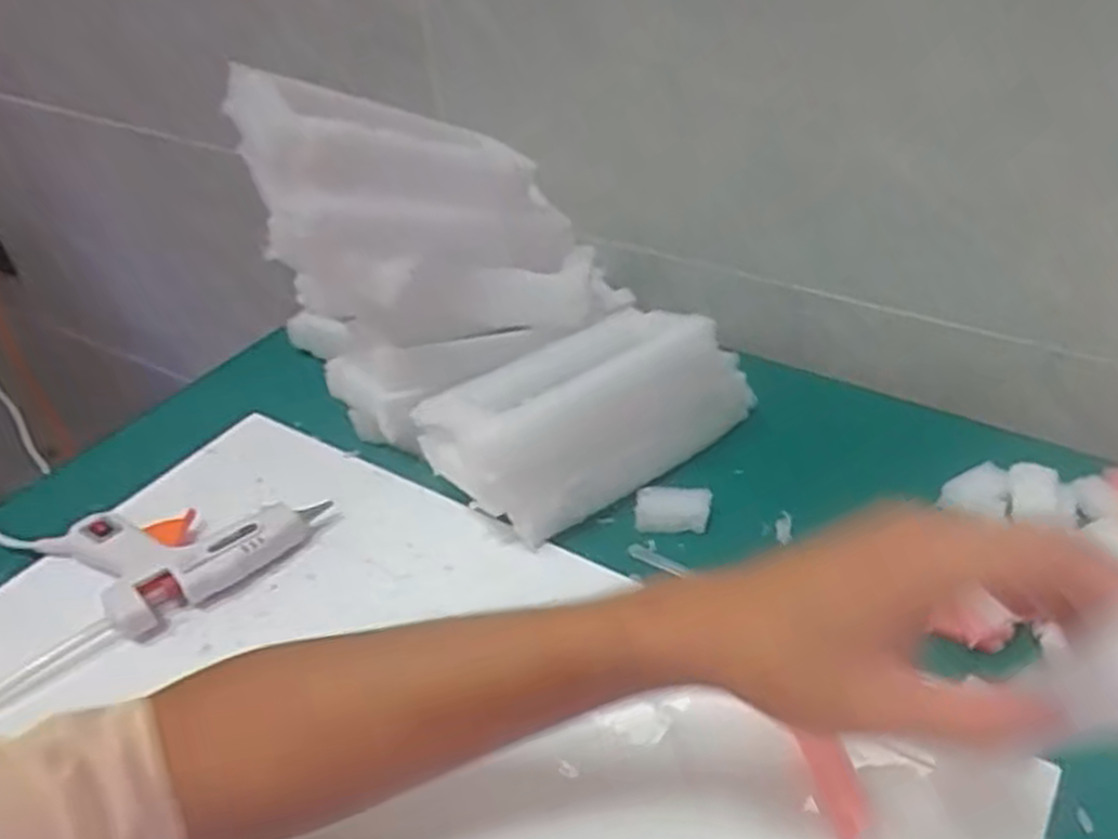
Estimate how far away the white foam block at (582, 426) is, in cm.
59.0
